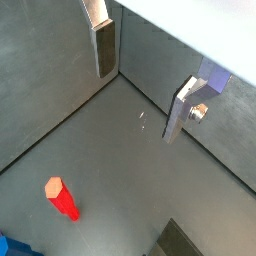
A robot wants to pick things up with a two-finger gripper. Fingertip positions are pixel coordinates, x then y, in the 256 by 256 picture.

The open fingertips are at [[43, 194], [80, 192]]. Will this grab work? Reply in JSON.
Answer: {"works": true}

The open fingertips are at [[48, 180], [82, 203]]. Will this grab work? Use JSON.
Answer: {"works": true}

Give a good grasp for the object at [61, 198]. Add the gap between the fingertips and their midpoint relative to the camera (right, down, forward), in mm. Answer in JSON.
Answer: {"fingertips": [[48, 215], [74, 182]], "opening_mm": 45, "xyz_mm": [-88, 72, 218]}

